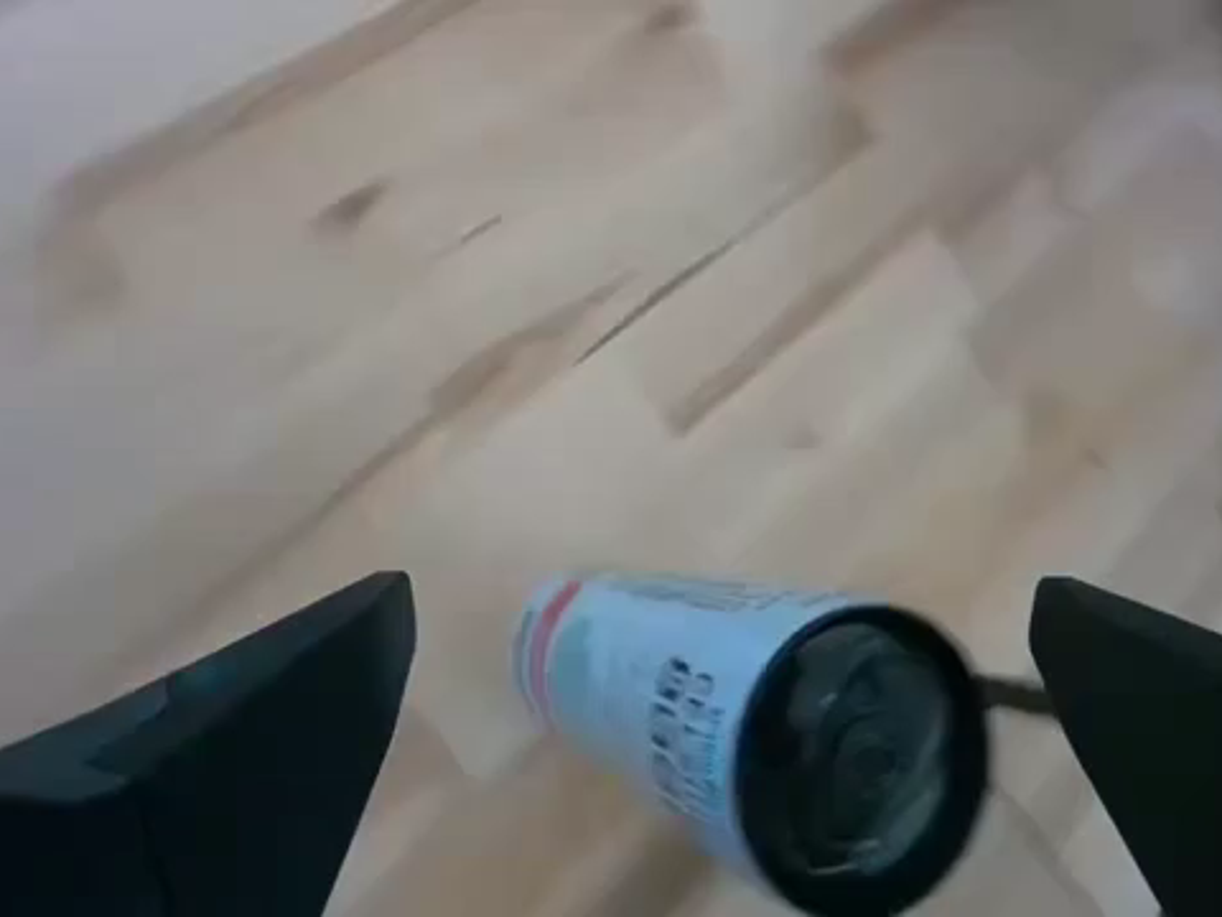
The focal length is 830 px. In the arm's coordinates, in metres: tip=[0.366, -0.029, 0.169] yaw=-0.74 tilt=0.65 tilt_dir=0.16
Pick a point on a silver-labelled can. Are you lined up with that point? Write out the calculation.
Silver-labelled can: pixel (777, 701)
Spot straight below the gripper: (454, 598)
Offset right in the picture ≈ 0.022 m
Offset up in the picture ≈ -0.015 m
Picture right, in the arm's axes = (cos(yaw), sin(yaw)) = (cos(-0.74), sin(-0.74)) = (0.738, -0.674)
Picture up, in the arm's axes = (-sin(yaw), cos(yaw)) = (0.674, 0.738)
Move = offset right * picture right + offset up * picture up = 0.022 * (0.738, -0.674) + (-0.015) * (0.674, 0.738) = (0.006, -0.026) m
Target = tip + move = (0.366, -0.029) + (0.006, -0.026) = (0.372, -0.055) m
Length of the move = sqrt(0.006^2 + (-0.026)^2) = 0.027 m
Lined up (within 0.02 m)? 0.027 >= 0.02, so no
